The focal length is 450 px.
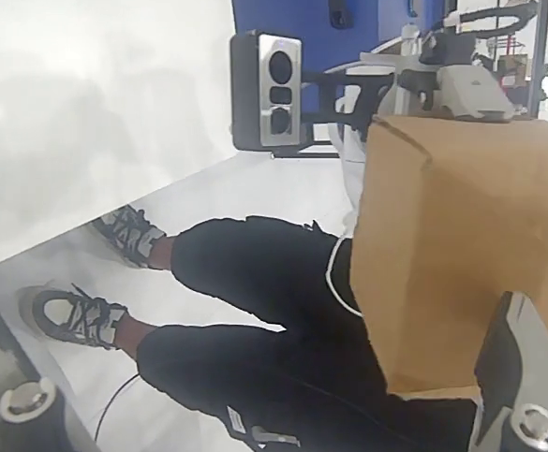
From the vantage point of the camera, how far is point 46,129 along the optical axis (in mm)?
371

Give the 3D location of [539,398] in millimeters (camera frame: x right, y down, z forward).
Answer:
(56, 36, 87)

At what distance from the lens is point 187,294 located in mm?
1622

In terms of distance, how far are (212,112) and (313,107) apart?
26.3cm

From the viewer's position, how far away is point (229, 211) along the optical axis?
6.186 ft

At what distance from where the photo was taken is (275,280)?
2.740 feet

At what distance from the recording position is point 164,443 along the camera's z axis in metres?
1.567

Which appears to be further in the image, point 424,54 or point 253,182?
point 253,182

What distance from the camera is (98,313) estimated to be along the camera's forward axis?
1.148 m

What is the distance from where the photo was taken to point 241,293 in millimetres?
891

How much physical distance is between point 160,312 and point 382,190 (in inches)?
56.72

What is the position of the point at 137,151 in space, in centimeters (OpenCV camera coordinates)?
(-13.7, -7.4, 46.2)

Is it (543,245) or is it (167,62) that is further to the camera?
(167,62)

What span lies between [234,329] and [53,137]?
598mm

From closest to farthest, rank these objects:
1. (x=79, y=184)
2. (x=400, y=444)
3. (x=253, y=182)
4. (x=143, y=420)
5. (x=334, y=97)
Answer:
(x=334, y=97) < (x=79, y=184) < (x=400, y=444) < (x=143, y=420) < (x=253, y=182)

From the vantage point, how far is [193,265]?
0.974 m

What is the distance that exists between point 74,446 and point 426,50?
0.238 m

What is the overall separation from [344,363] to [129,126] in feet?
1.583

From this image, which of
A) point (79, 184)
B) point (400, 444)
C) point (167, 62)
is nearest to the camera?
point (79, 184)

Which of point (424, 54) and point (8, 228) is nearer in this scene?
point (424, 54)

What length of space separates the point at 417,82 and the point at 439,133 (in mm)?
102

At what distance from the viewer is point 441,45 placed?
9.15 inches

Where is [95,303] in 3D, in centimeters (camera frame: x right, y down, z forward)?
(-46.7, 20.2, 116.2)
